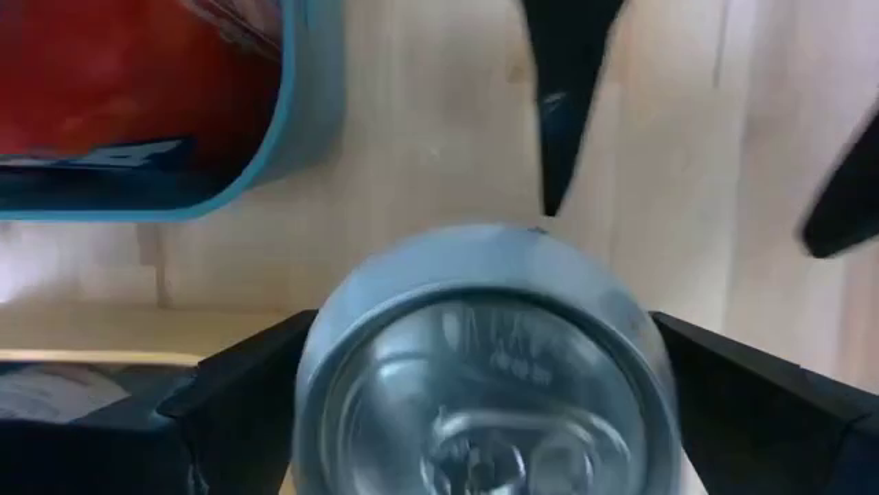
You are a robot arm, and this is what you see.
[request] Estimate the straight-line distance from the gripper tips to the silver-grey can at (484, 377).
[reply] My estimate: 3.4 cm.
